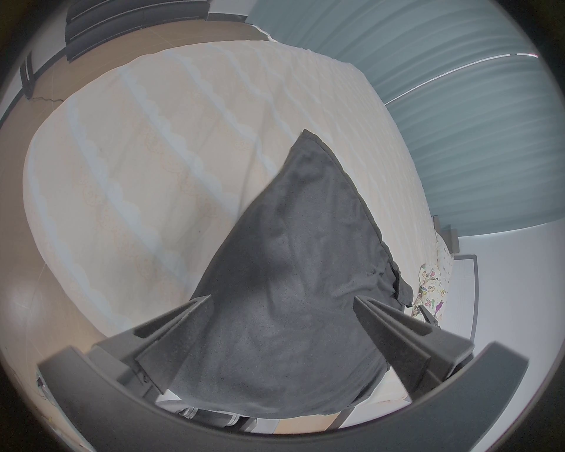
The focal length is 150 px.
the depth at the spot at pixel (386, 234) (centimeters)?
34.1cm.
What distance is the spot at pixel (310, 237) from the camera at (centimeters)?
19.1cm.
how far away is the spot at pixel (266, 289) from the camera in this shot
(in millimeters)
150mm.
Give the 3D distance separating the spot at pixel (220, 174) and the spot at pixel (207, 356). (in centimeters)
18.0cm.
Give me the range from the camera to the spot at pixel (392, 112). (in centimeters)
93.1cm.
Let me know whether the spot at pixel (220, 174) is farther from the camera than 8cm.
Yes.
